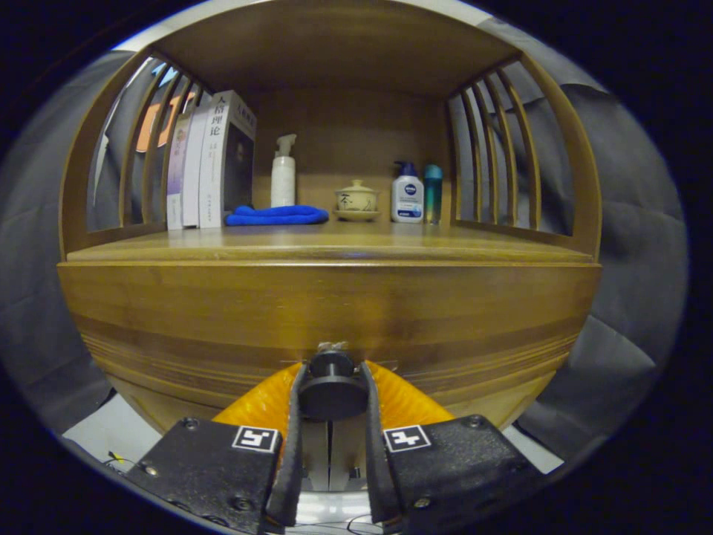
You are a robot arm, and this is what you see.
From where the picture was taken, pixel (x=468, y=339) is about 6 in away.
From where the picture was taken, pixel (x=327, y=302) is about 5 in away.
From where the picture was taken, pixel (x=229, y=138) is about 11 in away.
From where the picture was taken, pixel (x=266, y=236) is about 7 in away.
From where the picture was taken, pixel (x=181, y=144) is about 10 in away.
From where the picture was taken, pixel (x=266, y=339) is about 5 in away.
